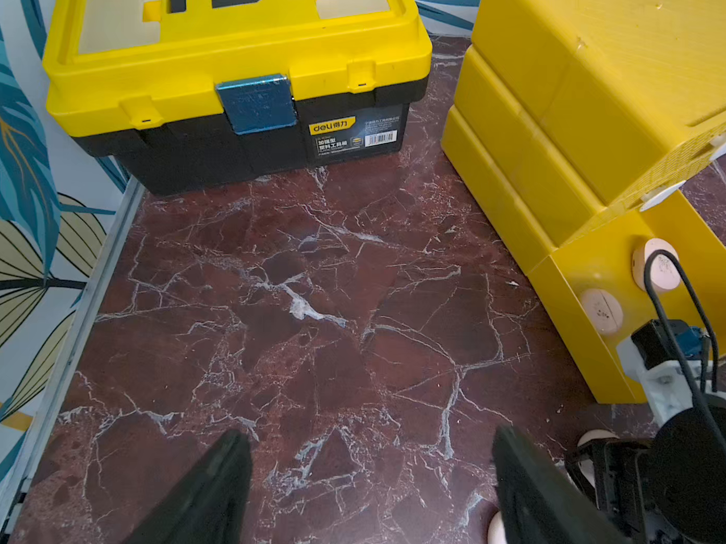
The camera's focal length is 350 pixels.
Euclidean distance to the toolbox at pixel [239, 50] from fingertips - 31.7cm
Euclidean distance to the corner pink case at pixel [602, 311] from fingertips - 37.5cm
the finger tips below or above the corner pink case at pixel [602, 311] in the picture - below
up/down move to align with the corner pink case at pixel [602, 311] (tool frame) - down: 14.4cm
